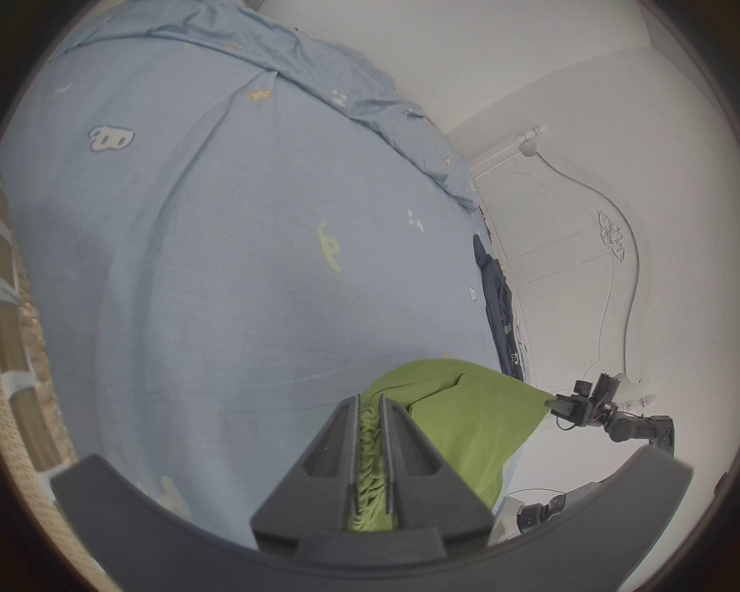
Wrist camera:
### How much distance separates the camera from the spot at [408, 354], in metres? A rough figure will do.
0.22

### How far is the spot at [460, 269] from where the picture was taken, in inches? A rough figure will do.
16

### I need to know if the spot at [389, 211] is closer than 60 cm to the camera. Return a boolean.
True

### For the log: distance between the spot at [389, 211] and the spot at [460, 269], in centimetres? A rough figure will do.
23

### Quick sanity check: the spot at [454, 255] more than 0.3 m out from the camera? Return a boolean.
True

